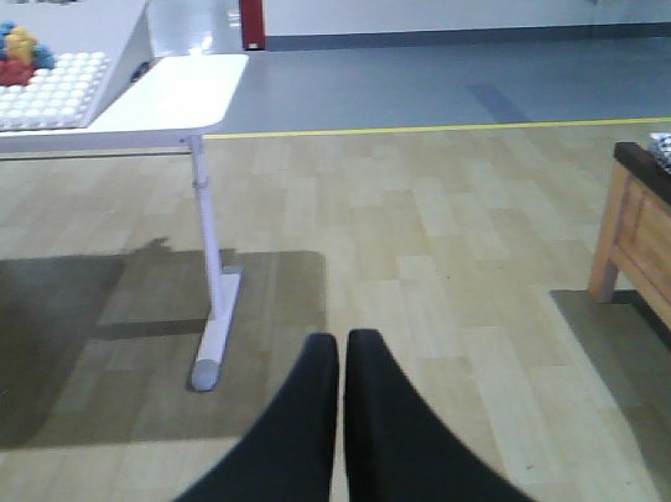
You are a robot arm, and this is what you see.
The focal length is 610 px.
**From where this photo was taken, how far away is pixel x=601, y=148 in meters?**
Somewhere near 2.67 m.

**Given 3 m, is pixel x=93, y=446 nearer the camera than that?**
Yes

**Camera distance of pixel x=540, y=132 in meters?**
I'd say 2.85 m.

**Pixel x=191, y=95 or pixel x=155, y=375: which one is nearer the camera?**
Pixel x=191, y=95 is closest.

**I'd like the distance from the camera to pixel x=133, y=245. Report lengths in meters.**
2.01 m, roughly.

**For the log: distance between pixel x=601, y=148 and pixel x=133, y=245 in meters?**
My estimate is 1.99 m.

